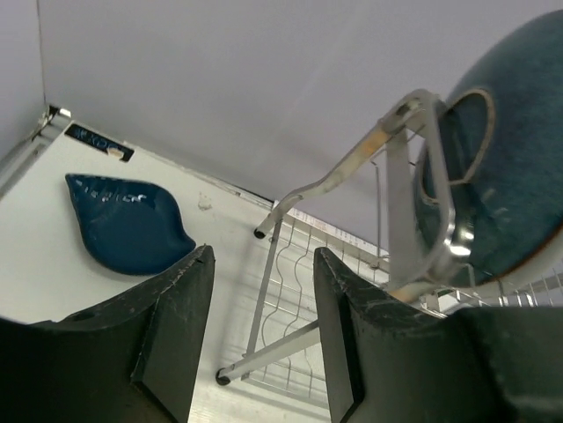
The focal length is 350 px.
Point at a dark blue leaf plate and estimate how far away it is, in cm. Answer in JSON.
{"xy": [128, 221], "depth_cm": 52.5}
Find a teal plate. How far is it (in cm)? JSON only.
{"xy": [502, 167], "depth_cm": 21.7}
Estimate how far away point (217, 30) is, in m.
0.464
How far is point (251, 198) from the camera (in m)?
0.701
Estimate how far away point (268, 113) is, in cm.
56.6
